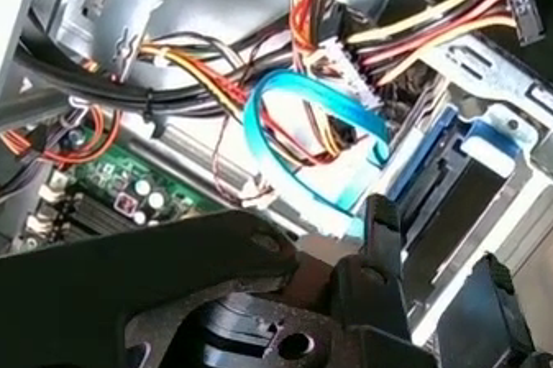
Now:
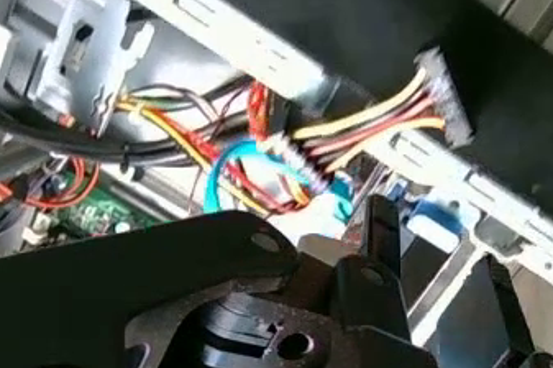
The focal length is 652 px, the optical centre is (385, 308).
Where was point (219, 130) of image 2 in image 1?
[248, 74]
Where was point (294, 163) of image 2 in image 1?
[346, 74]
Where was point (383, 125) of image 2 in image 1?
[445, 27]
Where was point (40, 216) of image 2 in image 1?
[56, 174]
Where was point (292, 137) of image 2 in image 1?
[347, 42]
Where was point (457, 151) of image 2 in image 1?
[520, 61]
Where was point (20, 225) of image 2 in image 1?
[36, 183]
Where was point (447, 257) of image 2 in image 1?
[501, 183]
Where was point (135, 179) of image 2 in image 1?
[155, 136]
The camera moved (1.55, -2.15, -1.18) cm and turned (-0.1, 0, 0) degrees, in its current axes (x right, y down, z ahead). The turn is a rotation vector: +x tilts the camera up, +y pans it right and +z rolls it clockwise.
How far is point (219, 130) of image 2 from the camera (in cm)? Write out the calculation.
Match in image 1: (248, 74)
Lens distortion: small
With the camera's turn undone = (248, 74) rotated by (0.1, 0, 0) degrees = (248, 73)
Disparity in y = 73 - 130 = -57 px
Pixels from centre = 73 - 308 = -235 px
Depth = (focal length * move down - pixels from centre * move ahead) / disparity = (652 * (-2.15) - (-235) * (-1.18)) / (-57) = (-1401.8 - 277.3) / (-57) = -1679.1 / (-57) = 29.5 cm
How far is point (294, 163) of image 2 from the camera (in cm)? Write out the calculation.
Match in image 1: (346, 74)
Lens distortion: small
With the camera's turn undone = (346, 74) rotated by (0.1, 0, 0) degrees = (346, 73)
Disparity in y = 73 - 163 = -90 px
Pixels from centre = 73 - 308 = -235 px
Depth = (focal length * move down - pixels from centre * move ahead) / disparity = (652 * (-2.15) - (-235) * (-1.18)) / (-90) = (-1401.8 - 277.3) / (-90) = -1679.1 / (-90) = 18.7 cm
